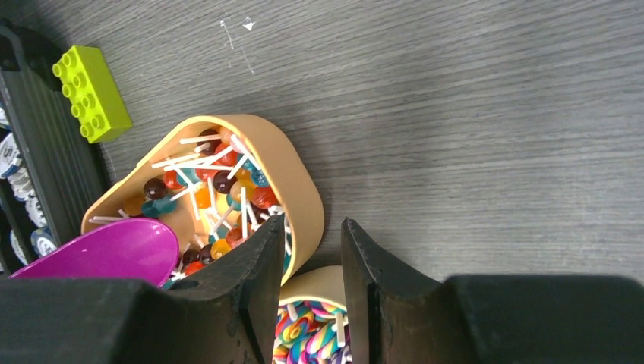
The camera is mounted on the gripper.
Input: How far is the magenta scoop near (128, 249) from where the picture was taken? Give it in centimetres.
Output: 20.9
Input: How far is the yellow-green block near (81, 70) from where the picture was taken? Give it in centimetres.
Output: 23.4
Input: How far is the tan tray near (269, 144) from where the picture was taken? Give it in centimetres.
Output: 16.3
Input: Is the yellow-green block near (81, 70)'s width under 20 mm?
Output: No.
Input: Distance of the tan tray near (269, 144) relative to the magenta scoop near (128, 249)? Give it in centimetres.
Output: 12.4
